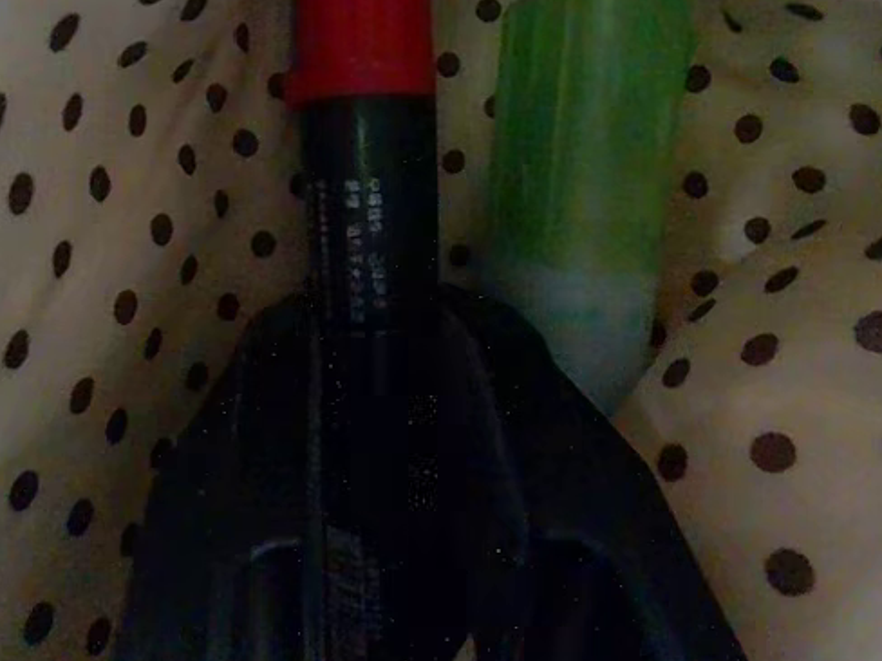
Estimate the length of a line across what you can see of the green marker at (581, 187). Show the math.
True size ≈ 2.4 cm
Opposite edges: (487, 174), (670, 201)
Apparent size = sqrt((670 - 487)^2 + (201 - 174)^2) = 185 px
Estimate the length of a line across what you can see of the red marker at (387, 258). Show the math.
True size ≈ 1.6 cm
Opposite edges: (312, 262), (436, 256)
Apparent size = sqrt((436 - 312)^2 + (262 - 256)^2) = 124 px
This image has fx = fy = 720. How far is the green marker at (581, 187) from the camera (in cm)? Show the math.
Distance from the camera = focal length * true size / apparent size = 720 * 2.4 / 185 = 9.3 cm
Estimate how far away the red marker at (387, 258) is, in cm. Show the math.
Distance from the camera = focal length * true size / apparent size = 720 * 1.6 / 124 = 9.3 cm
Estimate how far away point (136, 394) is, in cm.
9.1
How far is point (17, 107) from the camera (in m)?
0.065
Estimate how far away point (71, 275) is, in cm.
7.9
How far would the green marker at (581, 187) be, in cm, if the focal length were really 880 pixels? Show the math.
Distance from the camera = focal length * true size / apparent size = 880 * 2.4 / 185 = 11.4 cm
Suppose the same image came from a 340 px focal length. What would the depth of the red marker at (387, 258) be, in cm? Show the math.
Distance from the camera = focal length * true size / apparent size = 340 * 1.6 / 124 = 4.4 cm
